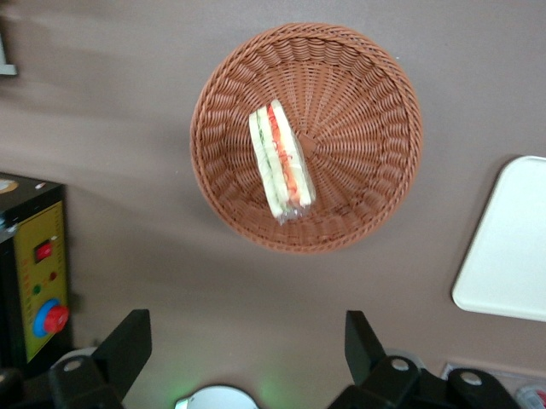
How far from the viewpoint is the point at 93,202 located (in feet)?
1.69

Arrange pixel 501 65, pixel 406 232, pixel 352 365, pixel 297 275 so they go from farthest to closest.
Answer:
pixel 297 275 → pixel 406 232 → pixel 501 65 → pixel 352 365

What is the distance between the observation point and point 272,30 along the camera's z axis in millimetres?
371

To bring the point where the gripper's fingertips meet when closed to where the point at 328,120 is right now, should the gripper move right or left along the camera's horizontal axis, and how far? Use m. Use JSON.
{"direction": "right", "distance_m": 0.082}

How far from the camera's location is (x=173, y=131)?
18.60 inches

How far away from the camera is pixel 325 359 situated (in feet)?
2.02

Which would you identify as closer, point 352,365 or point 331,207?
point 352,365

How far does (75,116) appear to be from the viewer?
0.47m

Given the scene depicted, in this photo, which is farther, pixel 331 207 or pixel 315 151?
pixel 331 207

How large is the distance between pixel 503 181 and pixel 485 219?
61 millimetres

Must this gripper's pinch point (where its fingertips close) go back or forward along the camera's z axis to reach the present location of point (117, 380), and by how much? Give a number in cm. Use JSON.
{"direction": "back", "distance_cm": 4.7}

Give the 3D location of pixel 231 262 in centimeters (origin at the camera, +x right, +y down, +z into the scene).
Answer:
(-7.2, 8.9, 54.8)

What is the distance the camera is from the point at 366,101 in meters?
0.43

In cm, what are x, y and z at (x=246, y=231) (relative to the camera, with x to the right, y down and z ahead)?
(-4.1, 3.1, 46.5)

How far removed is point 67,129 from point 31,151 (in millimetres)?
71

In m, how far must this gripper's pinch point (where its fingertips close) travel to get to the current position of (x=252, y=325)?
0.46

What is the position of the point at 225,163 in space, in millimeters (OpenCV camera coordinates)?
(-70, -65, 470)

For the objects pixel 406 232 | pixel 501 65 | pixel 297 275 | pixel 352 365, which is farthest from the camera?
pixel 297 275

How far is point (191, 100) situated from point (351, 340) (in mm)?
408

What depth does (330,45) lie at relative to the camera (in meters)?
0.38

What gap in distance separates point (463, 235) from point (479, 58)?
25.6 cm

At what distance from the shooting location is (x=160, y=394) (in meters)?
0.66

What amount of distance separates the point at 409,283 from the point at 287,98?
35.9 centimetres

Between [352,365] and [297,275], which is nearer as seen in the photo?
[352,365]

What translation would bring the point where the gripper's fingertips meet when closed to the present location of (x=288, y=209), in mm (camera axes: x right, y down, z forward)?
(27, -52, 206)

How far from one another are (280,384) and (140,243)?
0.38m

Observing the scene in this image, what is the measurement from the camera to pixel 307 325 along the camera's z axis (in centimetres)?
58.8
